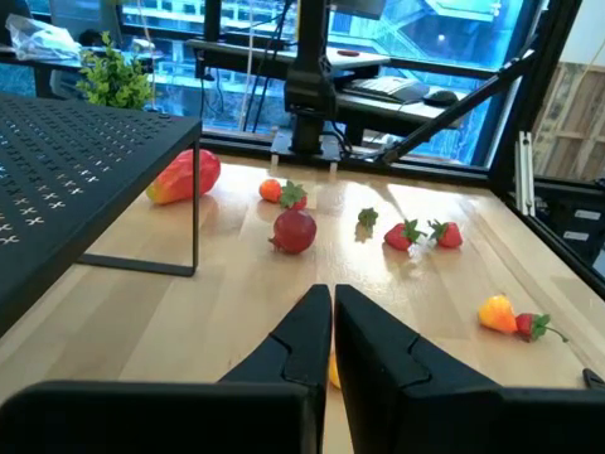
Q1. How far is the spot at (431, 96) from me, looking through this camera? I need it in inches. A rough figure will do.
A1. 46 in

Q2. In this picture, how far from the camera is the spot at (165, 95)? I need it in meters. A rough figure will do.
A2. 3.28 m

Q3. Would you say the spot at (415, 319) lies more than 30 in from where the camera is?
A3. no

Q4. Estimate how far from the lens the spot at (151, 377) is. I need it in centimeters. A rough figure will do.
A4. 28 cm

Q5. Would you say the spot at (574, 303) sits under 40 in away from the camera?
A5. yes

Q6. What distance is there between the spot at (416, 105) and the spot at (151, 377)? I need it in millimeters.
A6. 1015 mm

